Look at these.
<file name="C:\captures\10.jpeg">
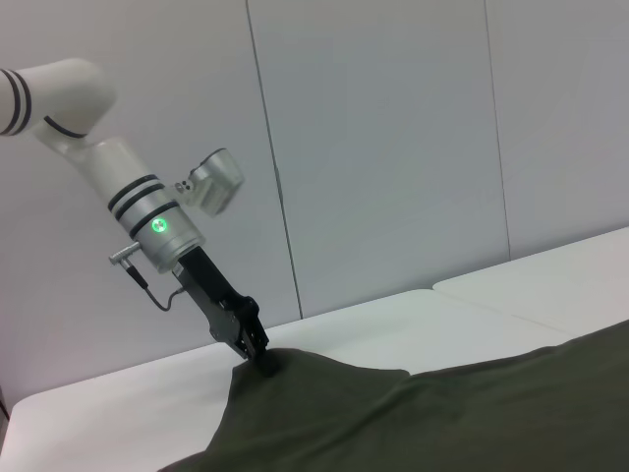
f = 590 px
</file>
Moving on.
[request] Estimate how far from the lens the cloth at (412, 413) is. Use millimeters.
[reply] 522 millimetres
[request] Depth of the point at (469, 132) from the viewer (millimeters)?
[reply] 965 millimetres
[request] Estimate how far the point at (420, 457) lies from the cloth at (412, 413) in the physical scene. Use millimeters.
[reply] 66 millimetres
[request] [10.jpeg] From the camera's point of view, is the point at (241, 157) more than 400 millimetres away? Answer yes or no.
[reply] Yes
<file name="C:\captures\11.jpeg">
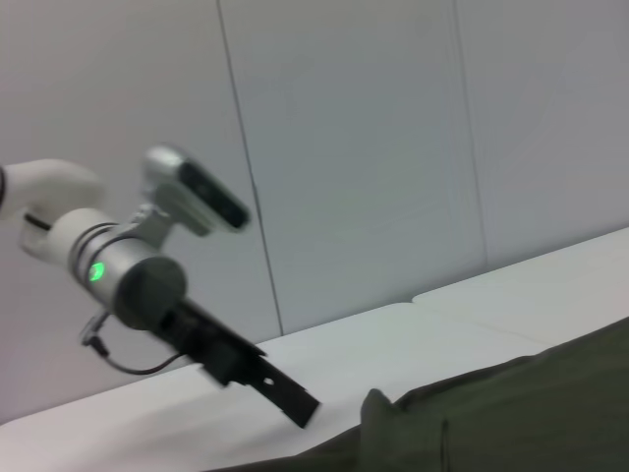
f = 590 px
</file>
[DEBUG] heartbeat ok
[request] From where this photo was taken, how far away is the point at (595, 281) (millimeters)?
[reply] 860 millimetres
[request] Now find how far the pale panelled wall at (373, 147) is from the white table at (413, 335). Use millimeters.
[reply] 307 millimetres
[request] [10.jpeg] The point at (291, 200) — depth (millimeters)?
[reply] 861 millimetres
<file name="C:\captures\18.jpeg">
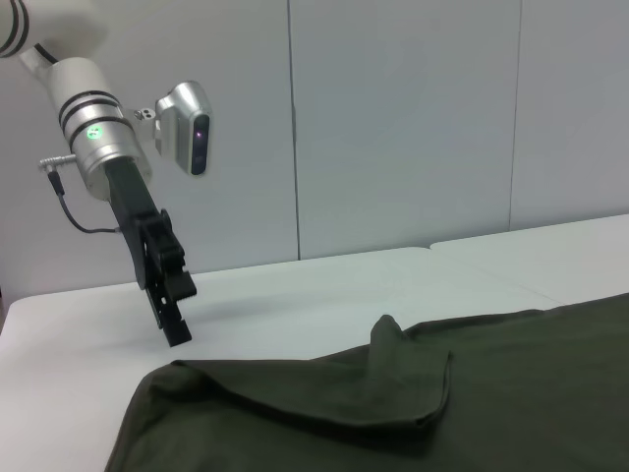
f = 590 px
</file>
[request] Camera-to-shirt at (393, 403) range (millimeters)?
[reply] 462 millimetres
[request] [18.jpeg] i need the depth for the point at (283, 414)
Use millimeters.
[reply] 449 millimetres
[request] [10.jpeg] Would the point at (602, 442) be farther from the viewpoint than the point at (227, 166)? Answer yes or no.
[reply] No
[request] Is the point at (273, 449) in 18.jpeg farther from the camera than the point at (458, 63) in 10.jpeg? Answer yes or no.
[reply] No
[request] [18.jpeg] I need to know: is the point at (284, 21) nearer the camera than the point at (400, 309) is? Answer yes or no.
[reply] No
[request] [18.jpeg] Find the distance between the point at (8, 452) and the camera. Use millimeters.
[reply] 427 millimetres
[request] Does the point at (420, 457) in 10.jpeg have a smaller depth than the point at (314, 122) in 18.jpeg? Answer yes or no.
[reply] Yes
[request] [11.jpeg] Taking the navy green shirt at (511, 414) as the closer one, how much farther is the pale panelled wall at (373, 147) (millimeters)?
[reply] 399 millimetres
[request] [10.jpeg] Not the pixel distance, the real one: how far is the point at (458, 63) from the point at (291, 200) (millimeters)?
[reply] 349 millimetres
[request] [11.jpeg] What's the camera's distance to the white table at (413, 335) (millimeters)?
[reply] 778 millimetres
